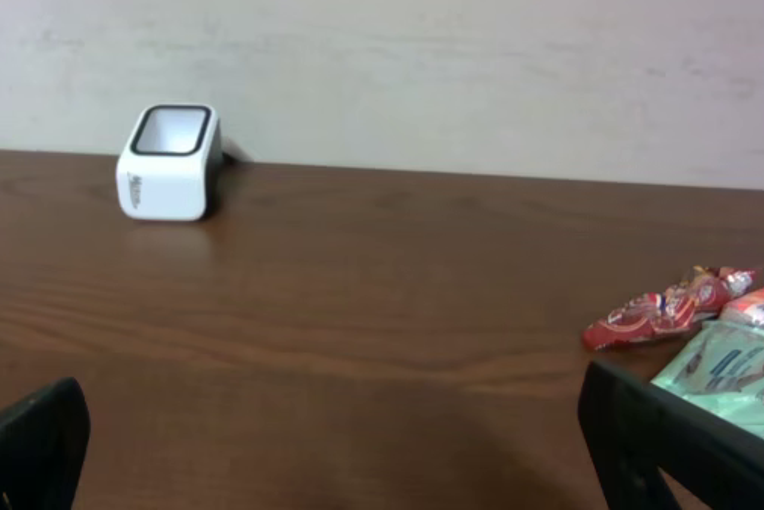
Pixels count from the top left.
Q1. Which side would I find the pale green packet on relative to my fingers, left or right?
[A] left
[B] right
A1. B

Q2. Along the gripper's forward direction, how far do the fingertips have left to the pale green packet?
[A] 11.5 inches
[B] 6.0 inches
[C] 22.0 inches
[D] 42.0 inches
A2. B

